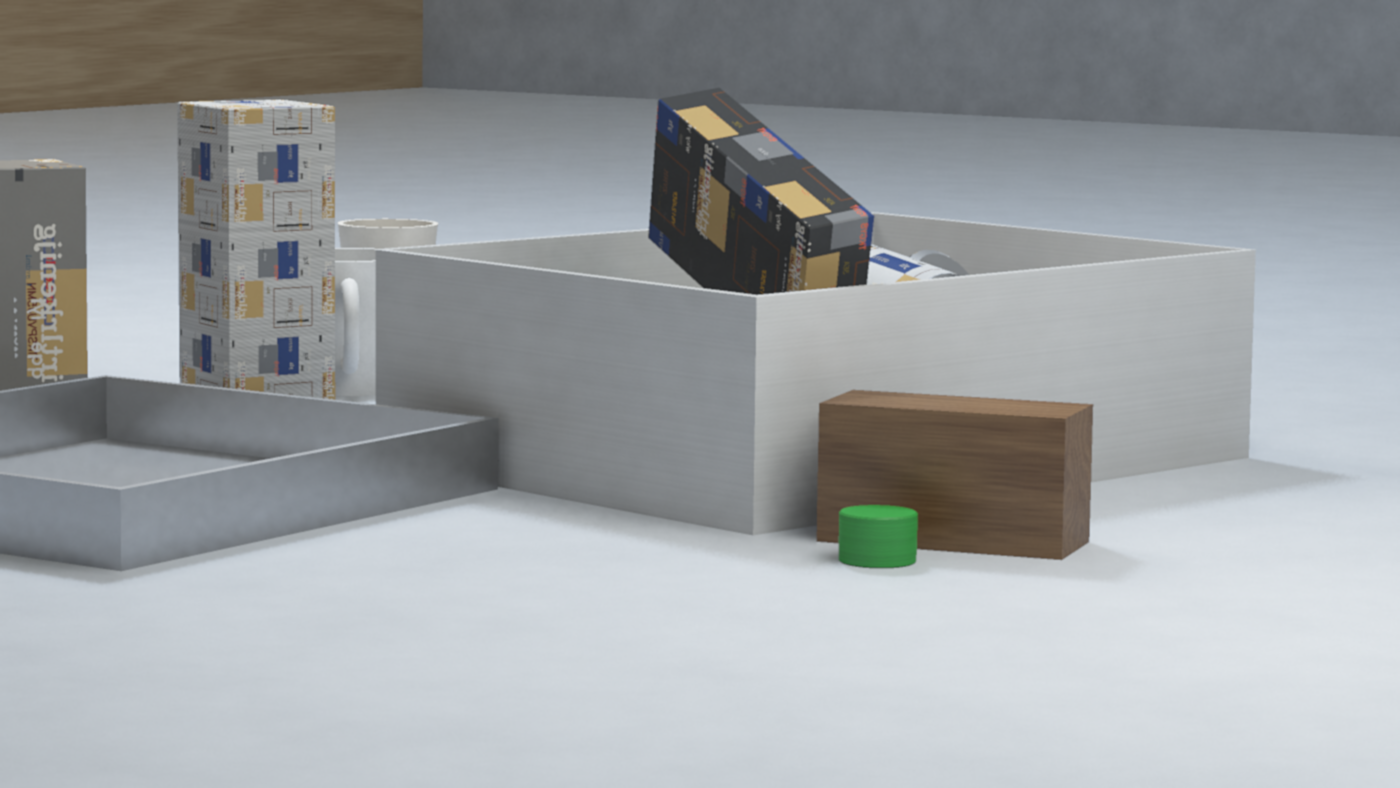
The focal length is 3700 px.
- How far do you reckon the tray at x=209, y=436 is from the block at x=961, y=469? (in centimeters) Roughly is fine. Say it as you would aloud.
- forty-nine centimetres
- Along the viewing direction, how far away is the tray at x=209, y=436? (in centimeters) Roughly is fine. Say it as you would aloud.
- two hundred eight centimetres
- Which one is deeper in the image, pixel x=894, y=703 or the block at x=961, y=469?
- the block at x=961, y=469
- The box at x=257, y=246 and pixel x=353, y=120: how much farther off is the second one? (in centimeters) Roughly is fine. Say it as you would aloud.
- two hundred eighty-four centimetres
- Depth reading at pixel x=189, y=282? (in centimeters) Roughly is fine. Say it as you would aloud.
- two hundred twenty-four centimetres
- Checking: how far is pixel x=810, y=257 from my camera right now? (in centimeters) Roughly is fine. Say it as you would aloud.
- one hundred ninety centimetres
